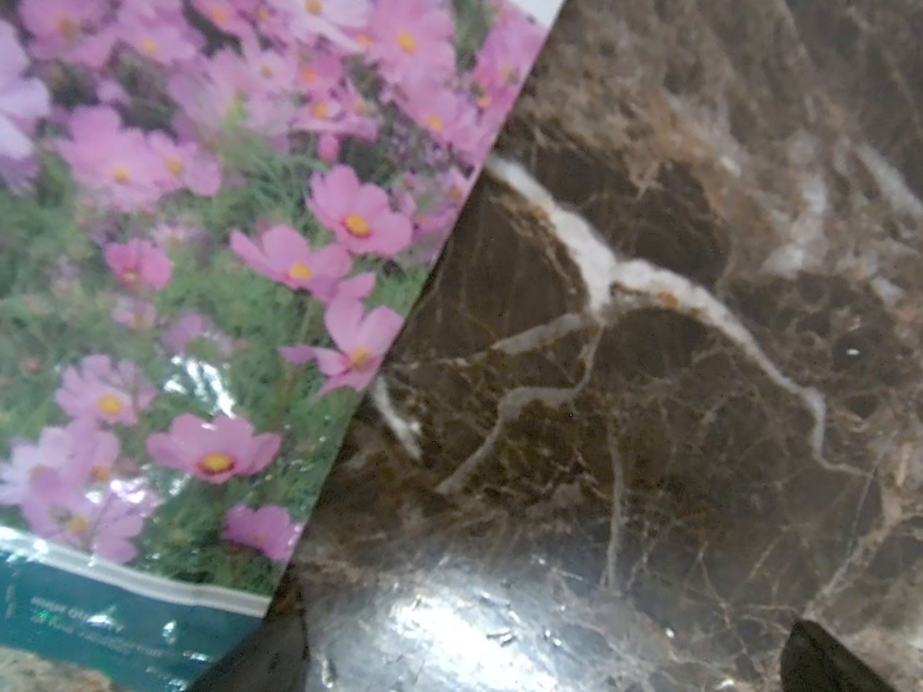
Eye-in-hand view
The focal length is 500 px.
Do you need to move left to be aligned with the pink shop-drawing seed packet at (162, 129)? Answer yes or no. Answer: Yes.
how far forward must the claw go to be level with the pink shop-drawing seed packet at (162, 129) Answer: ~1.8 cm.
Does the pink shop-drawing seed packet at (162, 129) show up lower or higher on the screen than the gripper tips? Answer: Higher.
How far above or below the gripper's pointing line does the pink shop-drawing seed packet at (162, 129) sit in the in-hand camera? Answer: Up 8.4 cm.
